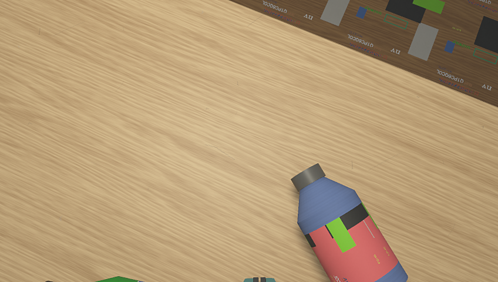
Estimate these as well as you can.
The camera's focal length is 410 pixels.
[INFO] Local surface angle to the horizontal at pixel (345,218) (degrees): 7
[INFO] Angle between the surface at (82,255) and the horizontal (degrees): 0
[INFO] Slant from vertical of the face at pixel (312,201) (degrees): 45
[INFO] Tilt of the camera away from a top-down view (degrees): 13
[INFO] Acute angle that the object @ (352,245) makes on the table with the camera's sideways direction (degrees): 61
